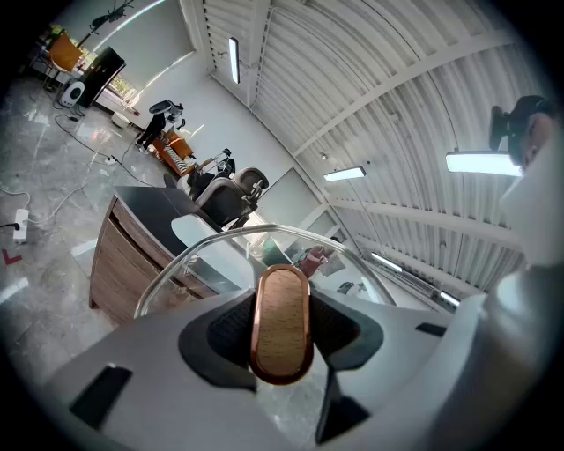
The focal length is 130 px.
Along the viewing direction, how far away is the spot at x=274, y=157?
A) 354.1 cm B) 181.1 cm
A) 354.1 cm

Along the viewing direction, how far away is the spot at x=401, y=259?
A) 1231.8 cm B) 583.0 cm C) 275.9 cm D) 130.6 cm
C) 275.9 cm

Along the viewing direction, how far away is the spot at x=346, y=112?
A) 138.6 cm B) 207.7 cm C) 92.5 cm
A) 138.6 cm

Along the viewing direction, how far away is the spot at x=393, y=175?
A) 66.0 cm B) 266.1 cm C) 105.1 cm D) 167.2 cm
D) 167.2 cm

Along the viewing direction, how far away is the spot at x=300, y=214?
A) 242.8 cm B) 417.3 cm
B) 417.3 cm

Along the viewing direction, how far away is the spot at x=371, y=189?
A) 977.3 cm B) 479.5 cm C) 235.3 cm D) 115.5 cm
C) 235.3 cm

